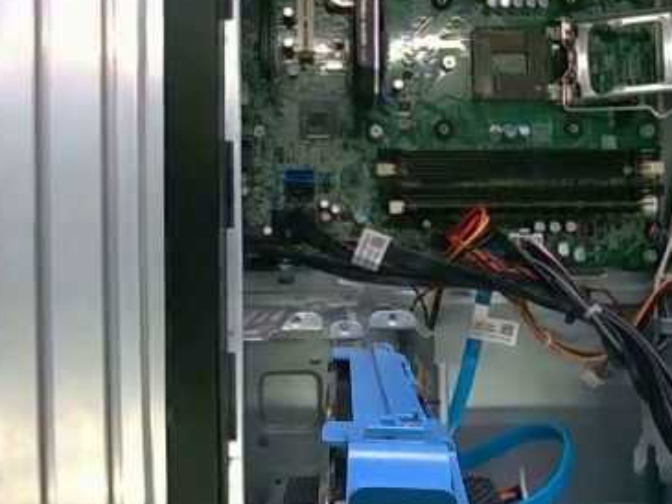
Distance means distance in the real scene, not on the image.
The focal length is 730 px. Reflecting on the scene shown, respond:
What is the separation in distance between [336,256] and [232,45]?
0.415 feet

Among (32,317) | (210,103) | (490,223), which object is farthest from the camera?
(32,317)

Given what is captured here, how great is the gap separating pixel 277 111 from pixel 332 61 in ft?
0.14

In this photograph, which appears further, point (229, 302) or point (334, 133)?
point (334, 133)

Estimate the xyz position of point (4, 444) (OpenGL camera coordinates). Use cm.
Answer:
(-19.6, -11.4, -43.5)

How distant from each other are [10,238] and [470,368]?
0.907 ft

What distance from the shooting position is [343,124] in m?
0.42

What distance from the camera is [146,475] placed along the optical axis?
43.8 centimetres

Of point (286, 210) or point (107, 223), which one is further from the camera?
point (107, 223)

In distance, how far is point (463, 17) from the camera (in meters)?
0.42

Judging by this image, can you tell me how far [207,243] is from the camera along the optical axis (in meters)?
0.26

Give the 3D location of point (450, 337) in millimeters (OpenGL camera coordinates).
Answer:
(62, -46, -399)

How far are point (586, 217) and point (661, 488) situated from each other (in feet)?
0.55

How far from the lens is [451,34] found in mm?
417

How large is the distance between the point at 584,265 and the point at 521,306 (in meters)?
0.06

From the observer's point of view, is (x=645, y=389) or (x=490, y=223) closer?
(x=645, y=389)

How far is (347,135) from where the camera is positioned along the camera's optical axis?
41.7 cm

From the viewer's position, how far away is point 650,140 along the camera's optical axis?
0.42 meters

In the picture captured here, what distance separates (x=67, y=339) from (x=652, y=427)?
0.33 m

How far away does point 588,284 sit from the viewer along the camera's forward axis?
422 millimetres

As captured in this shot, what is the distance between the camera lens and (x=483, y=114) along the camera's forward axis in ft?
1.37

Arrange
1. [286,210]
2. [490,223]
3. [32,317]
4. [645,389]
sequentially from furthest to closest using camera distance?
1. [32,317]
2. [490,223]
3. [286,210]
4. [645,389]

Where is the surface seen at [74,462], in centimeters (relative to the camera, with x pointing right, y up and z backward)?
(-15.5, -12.5, -43.5)
